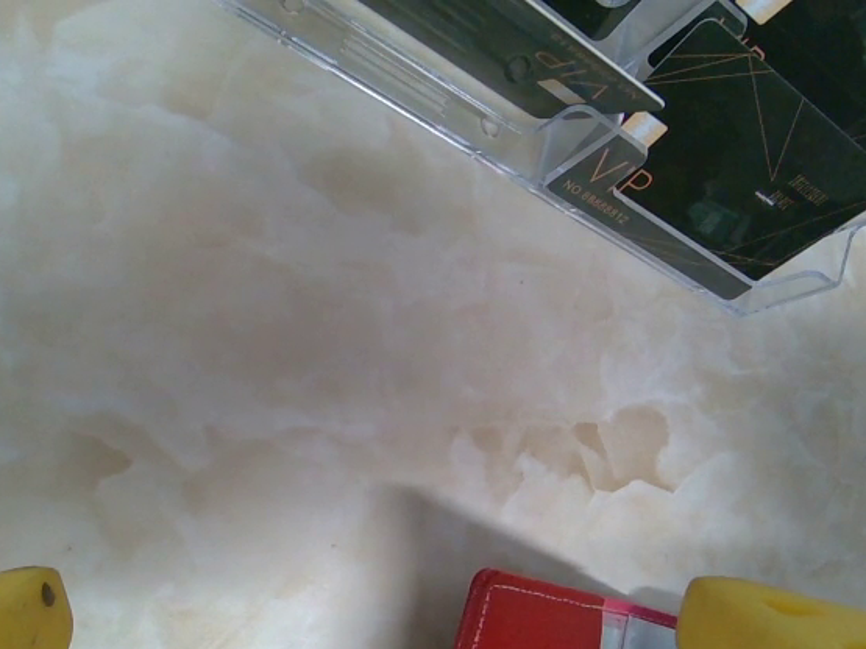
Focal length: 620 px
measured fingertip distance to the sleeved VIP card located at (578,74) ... 12 centimeters
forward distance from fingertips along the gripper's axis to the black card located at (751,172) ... 11 centimeters
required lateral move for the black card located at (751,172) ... right
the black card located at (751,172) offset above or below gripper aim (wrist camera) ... up by 5 centimeters
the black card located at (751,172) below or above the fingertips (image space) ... above
